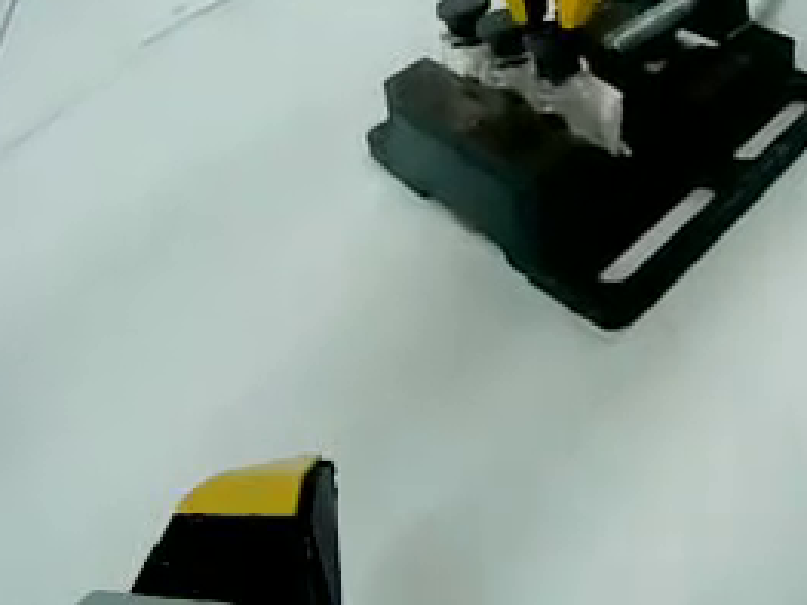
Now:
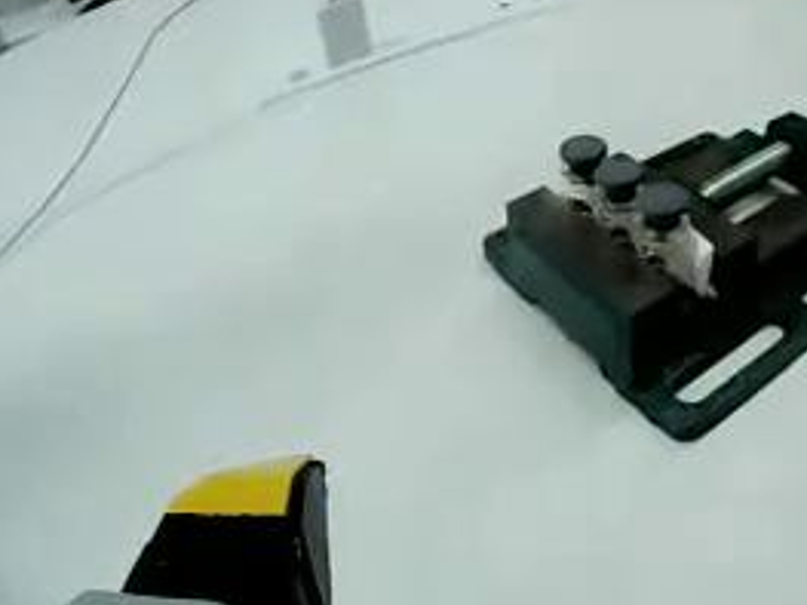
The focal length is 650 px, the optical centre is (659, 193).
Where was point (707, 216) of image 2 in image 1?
[609, 62]
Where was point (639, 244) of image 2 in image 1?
[534, 99]
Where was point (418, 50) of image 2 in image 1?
out of view
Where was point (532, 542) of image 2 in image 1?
[450, 469]
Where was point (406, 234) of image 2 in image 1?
[289, 145]
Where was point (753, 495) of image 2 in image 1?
[702, 383]
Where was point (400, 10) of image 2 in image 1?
out of view
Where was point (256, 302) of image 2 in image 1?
[137, 245]
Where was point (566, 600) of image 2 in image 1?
[498, 535]
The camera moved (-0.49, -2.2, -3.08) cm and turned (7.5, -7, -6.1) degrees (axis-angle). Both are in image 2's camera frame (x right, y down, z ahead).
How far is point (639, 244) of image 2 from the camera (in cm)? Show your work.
Same point in image 1: (534, 99)
Lens distortion: small
With the camera's turn undone = (534, 99) rotated by (-7.5, 7, 6.1) degrees = (622, 177)
Parallax in y = 177 − 244 = -67 px
Pixels from centre = 177 − 193 = -16 px
Depth = (focal length × move down − pixels from centre × move ahead) / parallax = (650 × (-2.2) − (-16) × (-3.08)) / (-67) = (-1430 − 49.28) / (-67) = -1479.28 / (-67) = 22.1 cm
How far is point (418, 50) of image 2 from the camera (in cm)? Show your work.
Same point in image 1: out of view, so can't triangulate
Depth ≈ 48.0 cm
